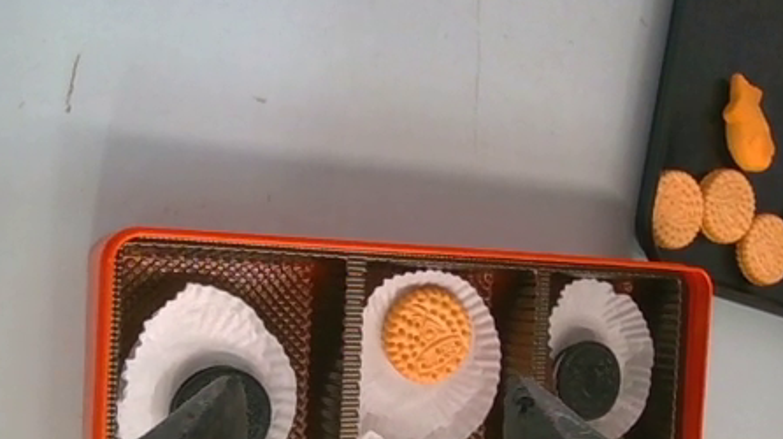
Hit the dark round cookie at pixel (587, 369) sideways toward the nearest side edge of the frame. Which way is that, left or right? right
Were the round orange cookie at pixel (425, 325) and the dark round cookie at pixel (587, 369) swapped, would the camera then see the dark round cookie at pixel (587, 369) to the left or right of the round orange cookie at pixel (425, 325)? left
